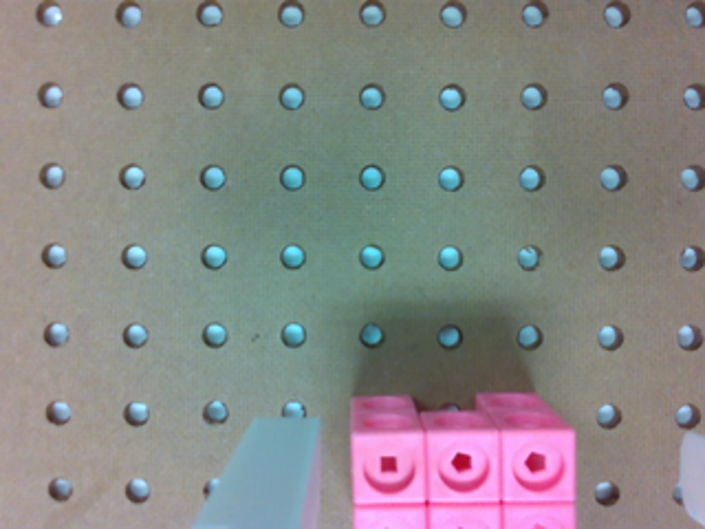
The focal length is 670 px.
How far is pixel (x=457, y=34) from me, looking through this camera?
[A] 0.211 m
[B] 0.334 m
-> A
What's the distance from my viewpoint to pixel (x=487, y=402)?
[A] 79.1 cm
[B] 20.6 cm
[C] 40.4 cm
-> B
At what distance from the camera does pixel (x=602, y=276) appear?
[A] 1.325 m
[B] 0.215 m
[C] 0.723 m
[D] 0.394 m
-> B
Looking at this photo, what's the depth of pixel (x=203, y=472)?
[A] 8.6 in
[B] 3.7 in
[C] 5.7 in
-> A
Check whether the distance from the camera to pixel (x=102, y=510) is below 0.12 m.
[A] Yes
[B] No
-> B
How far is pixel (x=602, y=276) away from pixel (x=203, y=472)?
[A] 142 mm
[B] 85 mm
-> A
